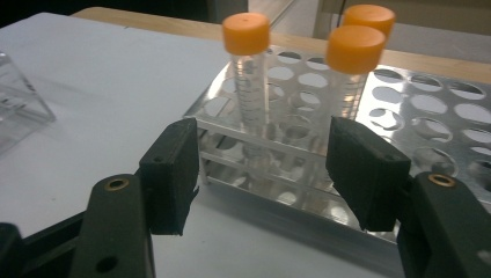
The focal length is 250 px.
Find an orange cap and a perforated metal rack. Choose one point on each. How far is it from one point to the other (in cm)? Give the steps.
Orange cap: pixel (244, 26), depth ≈ 10.4 cm
Perforated metal rack: pixel (425, 110), depth ≈ 14.5 cm
Offset in the image plane ≈ 10.9 cm
Depth offset = 14.5 - 10.4 = 4.1 cm
Straight-line distance = sqrt(offset in the image plane^2 + depth offset^2) = sqrt(10.9^2 + 4.1^2) = 11.6 cm
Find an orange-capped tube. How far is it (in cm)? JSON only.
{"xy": [371, 15], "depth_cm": 10.5}
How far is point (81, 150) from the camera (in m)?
0.231
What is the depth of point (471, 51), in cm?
168.3
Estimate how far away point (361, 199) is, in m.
0.082
